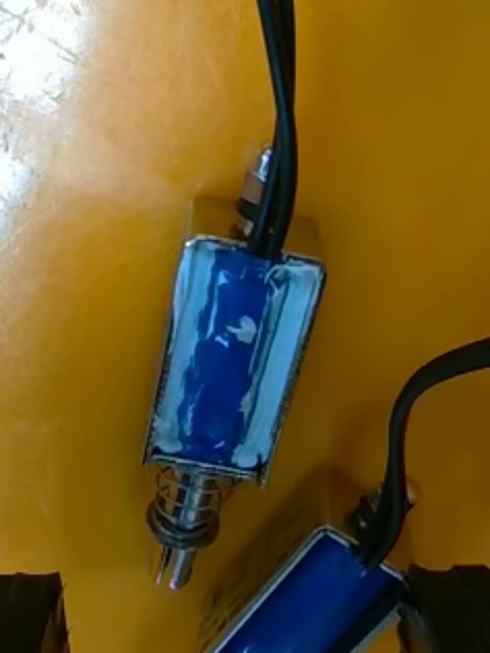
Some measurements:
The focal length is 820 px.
| the spot at (44, 408) vs the spot at (166, 73) farther | The spot at (44, 408) |
| the spot at (54, 486) vs the spot at (309, 296) farther | The spot at (54, 486) |
| depth reading for the spot at (21, 288) | 103 millimetres |
| the spot at (317, 620) depth estimate | 109 millimetres |
| lens-to-spot at (127, 259) distance | 101 millimetres |
